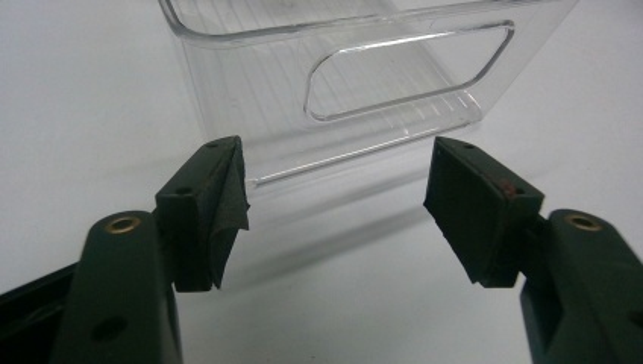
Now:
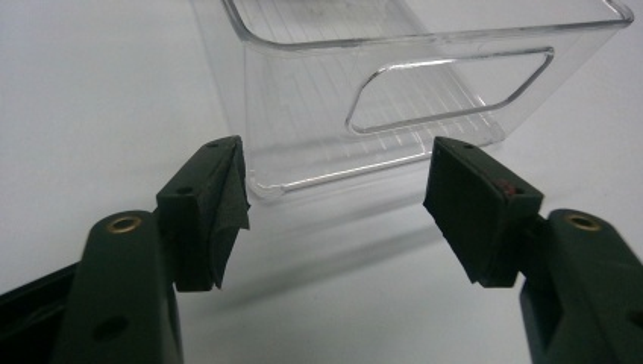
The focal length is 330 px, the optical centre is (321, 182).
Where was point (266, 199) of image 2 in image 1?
hidden
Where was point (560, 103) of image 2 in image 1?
[540, 79]
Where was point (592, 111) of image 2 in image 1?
[573, 84]
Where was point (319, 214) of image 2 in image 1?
[293, 205]
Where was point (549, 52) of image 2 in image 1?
[509, 26]
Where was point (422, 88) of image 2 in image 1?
[397, 73]
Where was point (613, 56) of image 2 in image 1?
[596, 28]
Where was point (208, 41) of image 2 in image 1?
[178, 41]
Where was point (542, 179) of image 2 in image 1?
[522, 157]
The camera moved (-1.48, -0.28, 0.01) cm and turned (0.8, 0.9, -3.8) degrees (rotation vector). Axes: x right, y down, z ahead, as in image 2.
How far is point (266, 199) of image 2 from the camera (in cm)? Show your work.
Match in image 1: hidden, so can't triangulate
Depth ≈ 14.7 cm
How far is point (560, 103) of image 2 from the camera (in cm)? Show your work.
Match in image 1: (540, 79)
Lens distortion: small
Without the rotation = (540, 79) rotated by (-0.8, -0.9, 3.8) degrees = (538, 99)
Parallax in x = 538 − 560 = -22 px
Pixels from centre = 538 − 321 = 217 px
Depth = (focal length × move right − pixels from centre × move ahead) ÷ parallax = (330 × (-1.48) − 217 × 0.01) ÷ (-22) = (-488.4 − 2.17) ÷ (-22) = -490.57 ÷ (-22) = 22.3 cm
